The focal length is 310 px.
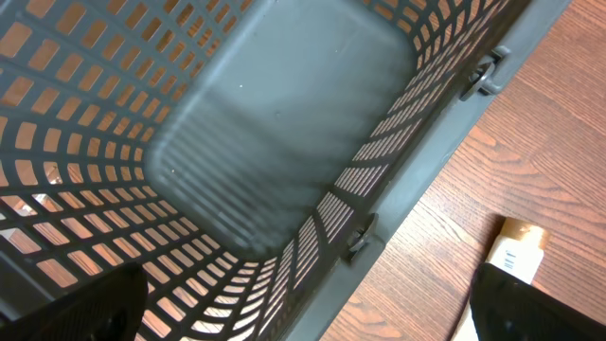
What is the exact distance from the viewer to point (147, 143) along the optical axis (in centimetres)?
40.8

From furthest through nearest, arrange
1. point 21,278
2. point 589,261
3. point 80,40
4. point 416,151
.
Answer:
point 589,261 → point 80,40 → point 21,278 → point 416,151

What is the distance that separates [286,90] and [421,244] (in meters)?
0.28

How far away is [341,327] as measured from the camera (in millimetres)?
416

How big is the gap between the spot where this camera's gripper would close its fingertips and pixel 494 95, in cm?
13.0

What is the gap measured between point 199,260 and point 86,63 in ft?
0.72

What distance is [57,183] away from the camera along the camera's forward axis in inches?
11.26

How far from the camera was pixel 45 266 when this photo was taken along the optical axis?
220 millimetres

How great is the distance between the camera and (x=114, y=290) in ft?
0.24

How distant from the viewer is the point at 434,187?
41.7 cm

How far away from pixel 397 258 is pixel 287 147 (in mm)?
211

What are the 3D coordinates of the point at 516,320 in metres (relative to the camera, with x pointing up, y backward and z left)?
(-0.034, -0.069, -0.048)

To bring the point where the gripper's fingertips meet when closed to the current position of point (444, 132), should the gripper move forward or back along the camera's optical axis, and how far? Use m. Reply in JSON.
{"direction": "forward", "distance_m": 0.051}

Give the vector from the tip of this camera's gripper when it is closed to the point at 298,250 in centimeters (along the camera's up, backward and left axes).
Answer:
(-4.4, -20.9, 0.5)

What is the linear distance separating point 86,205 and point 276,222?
211 millimetres

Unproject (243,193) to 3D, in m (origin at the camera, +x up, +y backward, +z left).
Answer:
(-0.030, -0.412, 0.082)

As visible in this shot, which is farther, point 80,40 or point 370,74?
point 370,74

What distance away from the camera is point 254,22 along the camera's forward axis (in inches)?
16.37

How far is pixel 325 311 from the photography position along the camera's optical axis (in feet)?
0.48

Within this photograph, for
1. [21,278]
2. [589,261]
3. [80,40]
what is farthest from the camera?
[589,261]

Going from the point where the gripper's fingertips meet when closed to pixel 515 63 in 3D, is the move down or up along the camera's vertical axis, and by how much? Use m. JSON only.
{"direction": "up", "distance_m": 0.085}

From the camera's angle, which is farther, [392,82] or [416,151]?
[392,82]

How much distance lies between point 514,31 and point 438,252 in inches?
13.00

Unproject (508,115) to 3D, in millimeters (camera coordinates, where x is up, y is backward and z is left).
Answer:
(77, -418, -280)

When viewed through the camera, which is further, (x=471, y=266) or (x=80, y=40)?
(x=471, y=266)

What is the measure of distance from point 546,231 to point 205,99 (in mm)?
471

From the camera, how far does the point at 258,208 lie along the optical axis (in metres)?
0.41
